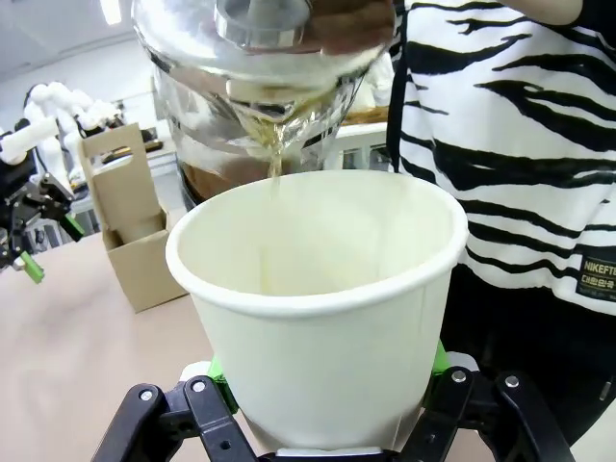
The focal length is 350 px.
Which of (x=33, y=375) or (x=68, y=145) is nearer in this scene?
(x=33, y=375)

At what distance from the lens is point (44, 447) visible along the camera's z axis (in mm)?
210

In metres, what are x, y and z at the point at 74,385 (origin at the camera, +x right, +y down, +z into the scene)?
(-0.245, 0.154, 0.288)

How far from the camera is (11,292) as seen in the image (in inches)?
19.43

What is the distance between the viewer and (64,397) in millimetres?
270

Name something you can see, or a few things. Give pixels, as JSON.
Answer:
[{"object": "dripping jug", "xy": [260, 87]}, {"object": "cup", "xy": [318, 318]}]

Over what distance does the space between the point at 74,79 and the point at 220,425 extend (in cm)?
685.5

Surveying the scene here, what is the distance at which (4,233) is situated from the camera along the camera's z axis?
11.82 inches

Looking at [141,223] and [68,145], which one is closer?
[141,223]

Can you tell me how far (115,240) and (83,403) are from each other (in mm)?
263

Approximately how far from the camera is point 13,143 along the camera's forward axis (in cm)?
25.2

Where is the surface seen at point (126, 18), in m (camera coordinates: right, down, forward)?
(-2.655, -3.225, 3.912)

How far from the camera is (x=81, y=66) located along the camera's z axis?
4.741 meters

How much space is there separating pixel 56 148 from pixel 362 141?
1706mm

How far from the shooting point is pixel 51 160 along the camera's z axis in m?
1.571

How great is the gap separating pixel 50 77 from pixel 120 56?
1379 mm

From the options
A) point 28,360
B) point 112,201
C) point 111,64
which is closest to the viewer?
point 28,360

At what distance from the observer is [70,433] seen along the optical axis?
0.230 m
